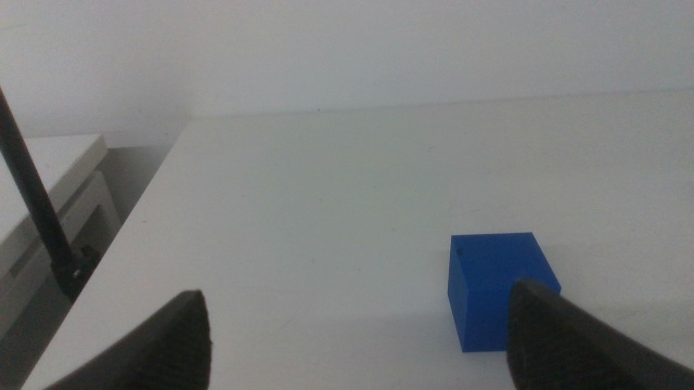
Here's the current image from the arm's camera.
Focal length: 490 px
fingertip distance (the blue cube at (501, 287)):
6.9 inches.
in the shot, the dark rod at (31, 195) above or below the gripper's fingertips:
Above.
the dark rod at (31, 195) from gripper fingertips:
16.2 inches.
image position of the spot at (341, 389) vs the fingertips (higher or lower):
Lower.
